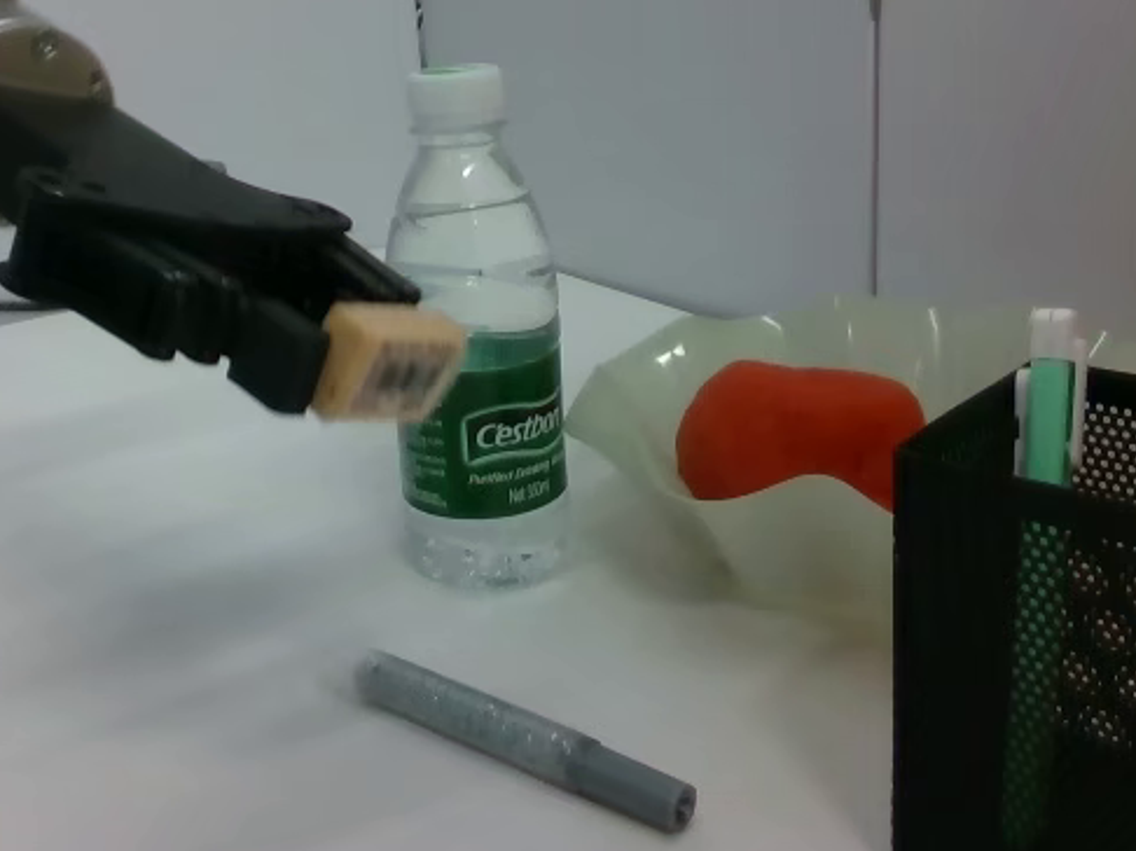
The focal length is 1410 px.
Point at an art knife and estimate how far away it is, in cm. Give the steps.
Pixel: (527, 744)
Endpoints: (514, 767), (536, 716)
Size in the image = √((536 - 514)² + (767 - 716)²) = 56 px
Physical size ≈ 1.5 cm
Depth = focal length × physical size / size in the image = 1410 × 1.5 / 56 = 37.8 cm
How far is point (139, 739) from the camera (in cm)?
42.0
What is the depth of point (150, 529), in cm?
56.9
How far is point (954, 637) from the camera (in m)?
0.307
